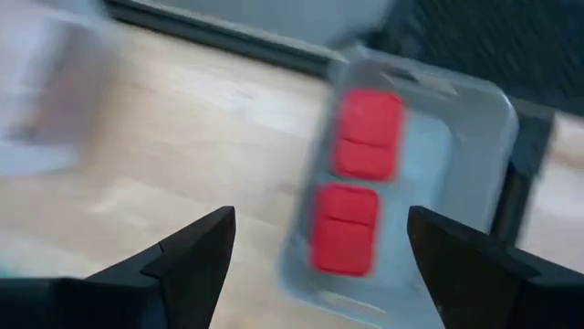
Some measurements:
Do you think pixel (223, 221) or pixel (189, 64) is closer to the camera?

Pixel (223, 221).

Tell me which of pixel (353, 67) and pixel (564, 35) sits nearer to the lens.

Pixel (353, 67).

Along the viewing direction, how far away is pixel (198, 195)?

30.3 cm.

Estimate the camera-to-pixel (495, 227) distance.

27.4 cm.

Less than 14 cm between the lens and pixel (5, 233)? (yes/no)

No.

